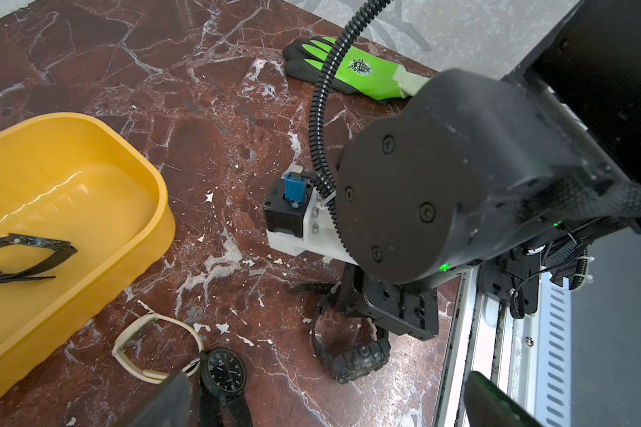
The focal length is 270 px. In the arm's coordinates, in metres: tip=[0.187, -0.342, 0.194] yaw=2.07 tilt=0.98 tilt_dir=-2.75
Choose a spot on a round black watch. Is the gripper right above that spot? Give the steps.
Round black watch: pixel (227, 372)
Where the gripper would land: (298, 388)
Error right in the picture ~ -0.063 m
Error up in the picture ~ 0.012 m
Picture right, in the arm's axes = (cos(yaw), sin(yaw)) = (cos(2.07), sin(2.07)) = (-0.479, 0.878)
Picture up, in the arm's axes = (-sin(yaw), cos(yaw)) = (-0.878, -0.479)
Move = error right * picture right + error up * picture up = -0.063 * (-0.479, 0.878) + 0.012 * (-0.878, -0.479) = (0.020, -0.061) m
New position = tip + move = (0.187, -0.342) + (0.020, -0.061) = (0.207, -0.403) m
Distance to move = sqrt(0.020**2 + (-0.061)**2) = 0.064 m
Lined up (within 0.02 m)? 0.064 >= 0.02, so no
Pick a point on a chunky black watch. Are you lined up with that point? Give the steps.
Chunky black watch: pixel (356, 360)
Where the gripper would land: (298, 388)
Error right in the picture ~ 0.044 m
Error up in the picture ~ 0.019 m
Picture right, in the arm's axes = (cos(yaw), sin(yaw)) = (cos(2.07), sin(2.07)) = (-0.479, 0.878)
Picture up, in the arm's axes = (-sin(yaw), cos(yaw)) = (-0.878, -0.479)
Move = error right * picture right + error up * picture up = 0.044 * (-0.479, 0.878) + 0.019 * (-0.878, -0.479) = (-0.038, 0.030) m
New position = tip + move = (0.187, -0.342) + (-0.038, 0.030) = (0.149, -0.312) m
Distance to move = sqrt((-0.038)**2 + 0.030**2) = 0.048 m
Lined up (within 0.02 m)? 0.048 >= 0.02, so no
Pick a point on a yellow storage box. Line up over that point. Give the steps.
Yellow storage box: pixel (158, 238)
Where the gripper would land: (298, 388)
Error right in the picture ~ -0.137 m
Error up in the picture ~ 0.112 m
Picture right, in the arm's axes = (cos(yaw), sin(yaw)) = (cos(2.07), sin(2.07)) = (-0.479, 0.878)
Picture up, in the arm's axes = (-sin(yaw), cos(yaw)) = (-0.878, -0.479)
Move = error right * picture right + error up * picture up = -0.137 * (-0.479, 0.878) + 0.112 * (-0.878, -0.479) = (-0.033, -0.174) m
New position = tip + move = (0.187, -0.342) + (-0.033, -0.174) = (0.154, -0.516) m
Distance to move = sqrt((-0.033)**2 + (-0.174)**2) = 0.177 m
Lined up already (within 0.02 m)? 0.177 >= 0.02, so no
